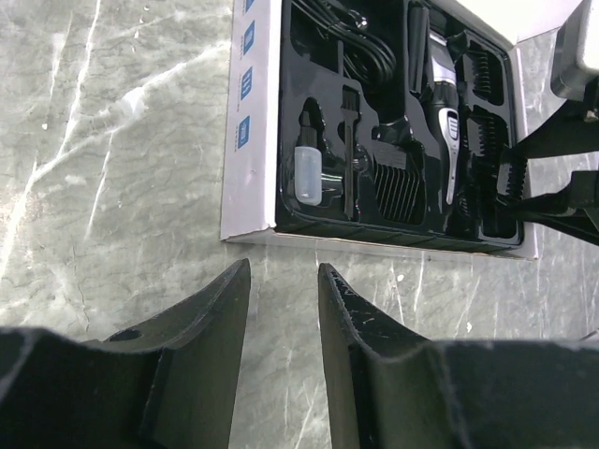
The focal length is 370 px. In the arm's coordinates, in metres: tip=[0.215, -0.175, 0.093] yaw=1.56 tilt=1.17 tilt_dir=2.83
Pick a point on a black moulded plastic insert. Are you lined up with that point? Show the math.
Black moulded plastic insert: at (393, 233)
Spot straight below the gripper: (207, 277)
Error right in the picture ≈ 0.091 m
Error up in the picture ≈ 0.029 m
Picture right, in the arm's axes = (cos(yaw), sin(yaw)) = (cos(1.56), sin(1.56)) = (0.011, 1.000)
Picture up, in the arm's axes = (-sin(yaw), cos(yaw)) = (-1.000, 0.011)
Move = error right × picture right + error up × picture up = 0.091 × (0.011, 1.000) + 0.029 × (-1.000, 0.011) = (-0.028, 0.091) m
Goal = tip + move = (0.215, -0.175) + (-0.028, 0.091) = (0.187, -0.084) m
Distance to move = √((-0.028)² + 0.091²) = 0.095 m
Lined up (within 0.02 m)? 0.095 ≥ 0.02, so no
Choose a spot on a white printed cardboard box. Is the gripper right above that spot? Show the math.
White printed cardboard box: at (245, 112)
Spot straight below the gripper: (207, 277)
Error right in the picture ≈ 0.003 m
Error up in the picture ≈ 0.092 m
Picture right, in the arm's axes = (cos(yaw), sin(yaw)) = (cos(1.56), sin(1.56)) = (0.011, 1.000)
Picture up, in the arm's axes = (-sin(yaw), cos(yaw)) = (-1.000, 0.011)
Move = error right × picture right + error up × picture up = 0.003 × (0.011, 1.000) + 0.092 × (-1.000, 0.011) = (-0.092, 0.004) m
Goal = tip + move = (0.215, -0.175) + (-0.092, 0.004) = (0.123, -0.171) m
Distance to move = √((-0.092)² + 0.004²) = 0.092 m
Lined up (within 0.02 m)? 0.092 ≥ 0.02, so no
